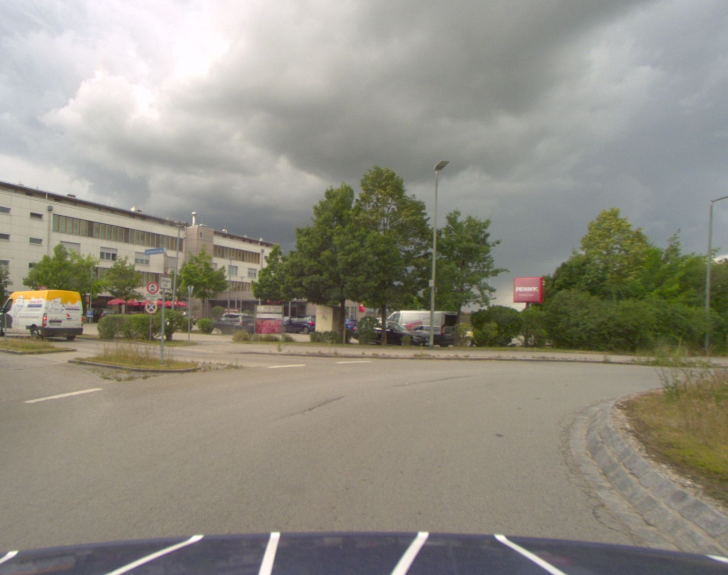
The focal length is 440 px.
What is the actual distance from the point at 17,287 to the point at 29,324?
103 feet

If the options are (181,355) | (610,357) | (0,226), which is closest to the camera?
(181,355)

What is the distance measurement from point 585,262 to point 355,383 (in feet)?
77.0

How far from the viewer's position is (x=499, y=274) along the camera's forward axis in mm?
24015

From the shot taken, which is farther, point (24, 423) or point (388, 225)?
point (388, 225)

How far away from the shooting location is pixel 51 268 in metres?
35.3

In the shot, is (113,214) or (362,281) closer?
(362,281)

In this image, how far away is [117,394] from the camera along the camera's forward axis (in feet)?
25.1

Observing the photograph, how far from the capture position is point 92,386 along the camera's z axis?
838 cm

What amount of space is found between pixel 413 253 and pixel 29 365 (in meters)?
18.4

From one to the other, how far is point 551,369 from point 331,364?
300 inches

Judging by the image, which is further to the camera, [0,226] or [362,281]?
[0,226]

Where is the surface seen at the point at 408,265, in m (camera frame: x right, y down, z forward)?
(1.86, -1.01, 21.95)

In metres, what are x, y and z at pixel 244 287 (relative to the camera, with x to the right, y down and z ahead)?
(-21.72, -0.16, 75.25)

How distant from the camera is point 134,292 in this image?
44724 millimetres

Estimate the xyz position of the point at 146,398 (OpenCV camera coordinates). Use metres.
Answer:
(-4.06, 2.06, 7.39)

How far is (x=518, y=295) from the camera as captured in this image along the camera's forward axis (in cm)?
2980

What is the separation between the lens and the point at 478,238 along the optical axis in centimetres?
2422

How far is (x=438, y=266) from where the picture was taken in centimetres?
2259

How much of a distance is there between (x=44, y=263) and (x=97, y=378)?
35650 millimetres

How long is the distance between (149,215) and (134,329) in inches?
1749

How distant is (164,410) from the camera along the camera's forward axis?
662 centimetres

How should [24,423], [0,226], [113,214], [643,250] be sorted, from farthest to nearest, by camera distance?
[113,214] → [0,226] → [643,250] → [24,423]
